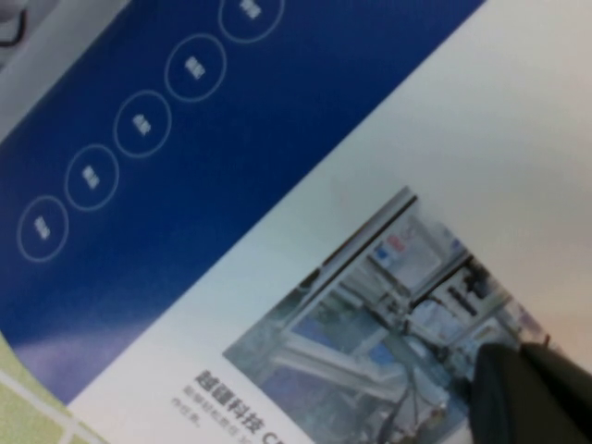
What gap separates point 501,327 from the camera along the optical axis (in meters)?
0.12

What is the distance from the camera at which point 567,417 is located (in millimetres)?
87

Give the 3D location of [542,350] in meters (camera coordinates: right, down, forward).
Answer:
(0.048, 0.023, 0.111)

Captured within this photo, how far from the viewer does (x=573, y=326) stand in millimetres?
120

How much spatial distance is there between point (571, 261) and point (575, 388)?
0.113 ft

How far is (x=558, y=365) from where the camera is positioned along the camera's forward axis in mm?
102

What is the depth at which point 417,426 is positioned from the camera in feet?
0.42

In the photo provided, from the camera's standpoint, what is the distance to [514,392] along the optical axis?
9.3 centimetres

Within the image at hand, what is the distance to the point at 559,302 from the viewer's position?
0.12 meters

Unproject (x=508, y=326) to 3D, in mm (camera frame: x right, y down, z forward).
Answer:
(46, 20, 122)

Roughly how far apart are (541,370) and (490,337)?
0.86 inches

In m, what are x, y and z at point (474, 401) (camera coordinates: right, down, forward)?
(0.038, 0.035, 0.118)

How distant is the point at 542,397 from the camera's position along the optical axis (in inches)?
3.60

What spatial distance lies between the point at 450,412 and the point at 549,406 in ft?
0.13

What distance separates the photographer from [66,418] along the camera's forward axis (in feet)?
0.50

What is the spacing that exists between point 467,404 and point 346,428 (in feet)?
0.09

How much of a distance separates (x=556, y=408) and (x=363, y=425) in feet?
0.17
